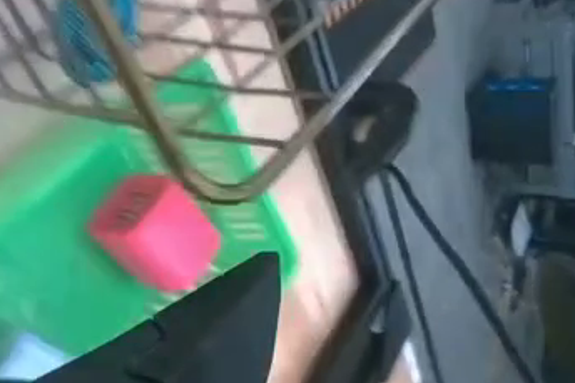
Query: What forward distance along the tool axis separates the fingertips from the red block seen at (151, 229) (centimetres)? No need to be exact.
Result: 9 centimetres in the pointing direction.
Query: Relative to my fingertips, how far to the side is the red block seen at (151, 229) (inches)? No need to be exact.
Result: Best guess: 4 inches left.
